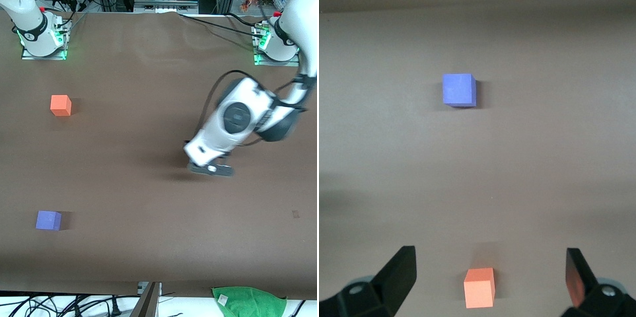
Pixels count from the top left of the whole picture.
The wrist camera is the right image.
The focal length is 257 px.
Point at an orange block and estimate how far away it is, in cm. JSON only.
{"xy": [480, 288], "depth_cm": 56.8}
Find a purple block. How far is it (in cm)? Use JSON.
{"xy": [459, 90], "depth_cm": 52.2}
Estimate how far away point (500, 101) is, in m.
0.582
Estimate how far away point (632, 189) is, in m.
0.597
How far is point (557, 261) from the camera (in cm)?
61.8
